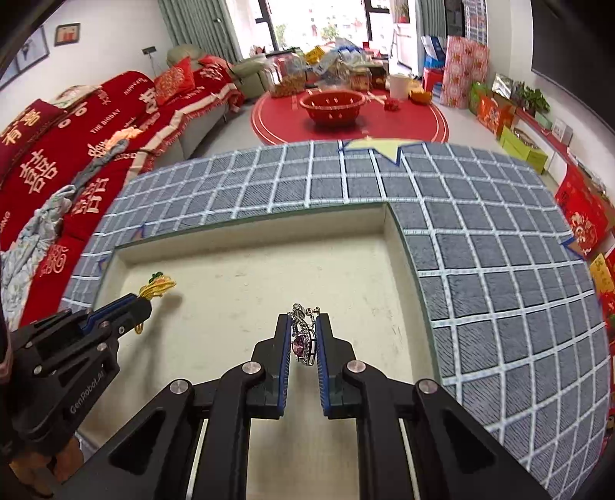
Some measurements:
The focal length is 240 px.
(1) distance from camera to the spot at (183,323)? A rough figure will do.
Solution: 18 centimetres
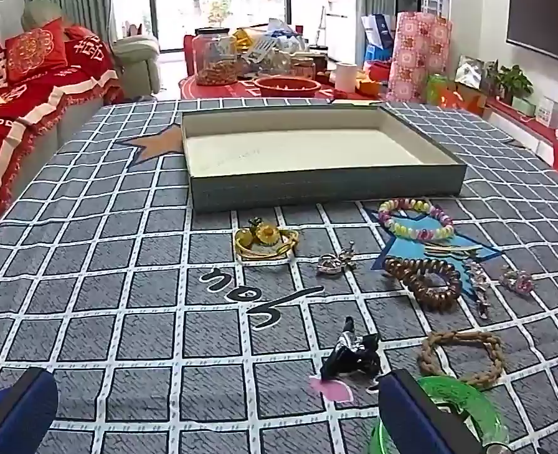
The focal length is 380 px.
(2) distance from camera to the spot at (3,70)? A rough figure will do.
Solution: 166 centimetres
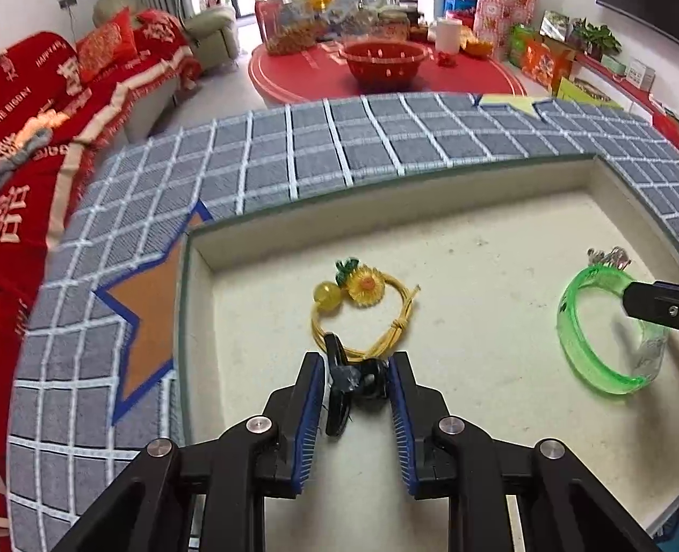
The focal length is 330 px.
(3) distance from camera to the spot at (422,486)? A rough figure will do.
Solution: 6 centimetres
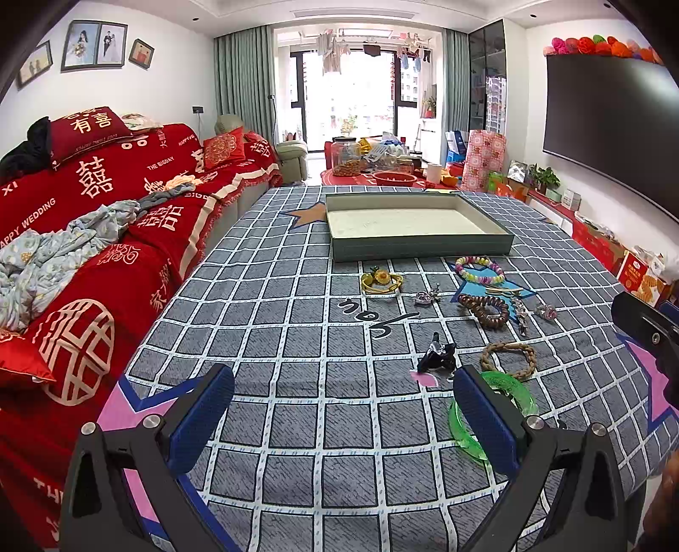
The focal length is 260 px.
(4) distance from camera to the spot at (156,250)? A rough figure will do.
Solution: 75 centimetres
